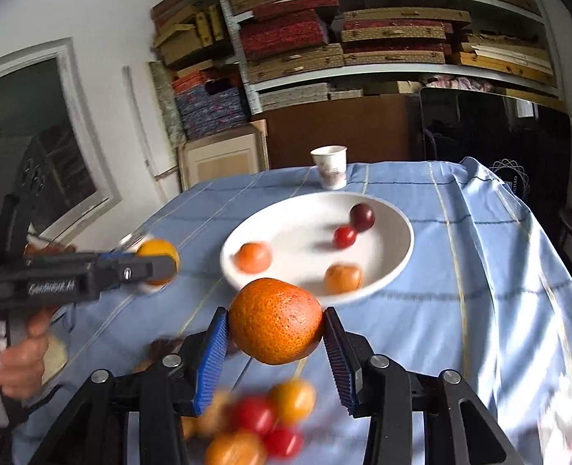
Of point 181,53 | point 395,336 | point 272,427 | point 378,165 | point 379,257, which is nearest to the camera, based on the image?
point 272,427

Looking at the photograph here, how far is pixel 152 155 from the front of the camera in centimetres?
145.1

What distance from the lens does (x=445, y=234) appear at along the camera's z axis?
0.33 m

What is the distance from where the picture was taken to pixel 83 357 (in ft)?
0.82

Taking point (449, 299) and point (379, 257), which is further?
point (379, 257)

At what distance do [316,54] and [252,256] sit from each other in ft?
4.06

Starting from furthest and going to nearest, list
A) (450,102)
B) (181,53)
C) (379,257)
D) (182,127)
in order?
(182,127)
(181,53)
(450,102)
(379,257)

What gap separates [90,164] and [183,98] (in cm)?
79.7

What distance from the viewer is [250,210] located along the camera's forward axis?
534 millimetres

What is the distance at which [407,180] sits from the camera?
1.685 feet

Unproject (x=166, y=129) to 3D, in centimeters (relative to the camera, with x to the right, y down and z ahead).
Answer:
(-82.4, -73.7, 151.6)

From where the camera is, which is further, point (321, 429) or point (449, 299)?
point (449, 299)

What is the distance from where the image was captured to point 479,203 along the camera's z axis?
36.8cm

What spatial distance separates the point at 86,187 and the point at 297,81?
4.408 feet

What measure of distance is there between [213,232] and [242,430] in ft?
1.28

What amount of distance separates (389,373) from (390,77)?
4.806 ft

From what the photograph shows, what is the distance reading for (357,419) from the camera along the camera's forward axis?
15.5 cm

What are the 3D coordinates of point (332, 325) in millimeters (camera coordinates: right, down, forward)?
(20, 39, 101)

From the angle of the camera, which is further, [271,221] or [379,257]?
[271,221]

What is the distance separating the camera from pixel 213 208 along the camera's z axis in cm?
59.7

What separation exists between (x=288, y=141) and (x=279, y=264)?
1167mm

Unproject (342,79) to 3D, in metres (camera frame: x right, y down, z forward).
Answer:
(0.318, -0.858, 1.200)

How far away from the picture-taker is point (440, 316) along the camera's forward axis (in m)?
0.22
